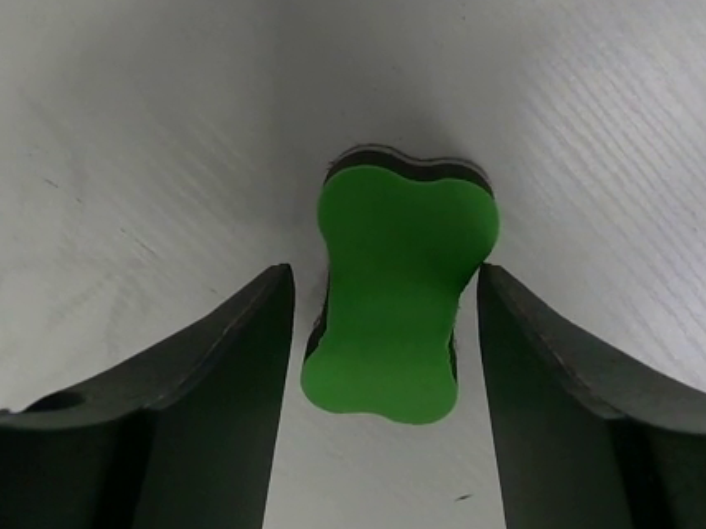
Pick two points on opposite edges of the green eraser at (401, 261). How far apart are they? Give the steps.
Physical size ~ 6.6 cm
Endpoints: (379, 414), (417, 159)
Size in pixels = sqrt((417 - 379)**2 + (414 - 159)**2) = 258 px
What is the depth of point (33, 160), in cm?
16.4
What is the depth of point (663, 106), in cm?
14.5
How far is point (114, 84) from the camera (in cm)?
15.3
